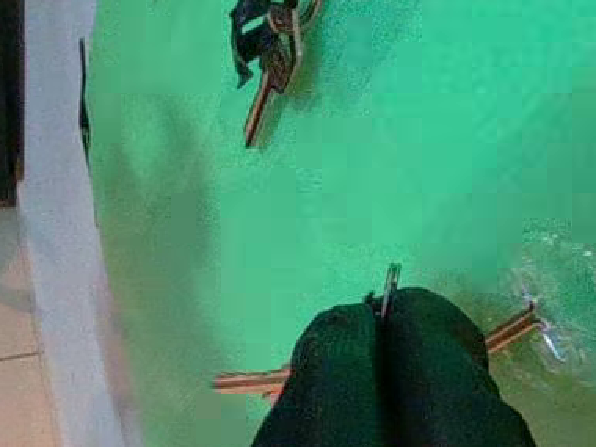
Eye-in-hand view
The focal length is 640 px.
What's the length of the vector from the surface at 127,251 to the surface at 461,39? Report lengths in metres. No need to be exact. Tell me briefly.
0.28 m
For my depth test, please say which of the surface at 130,298 and the surface at 461,39 is the farther object. Tell me briefly.
The surface at 130,298 is deeper.
How far are the surface at 113,319 and the surface at 130,298 from each other? Report lengths in metres. No need to be exact. Tell me briefly.
Straight line: 0.07 m.
Where along the depth axis is the surface at 127,251, counting from the camera? Report lengths in metres. No need to be exact. Tell me briefly.
Roughly 0.36 m from the viewpoint.
what depth is the surface at 541,52 at
Report lengths in metres. No need to be exact. Tell me briefly.
The depth is 0.10 m.
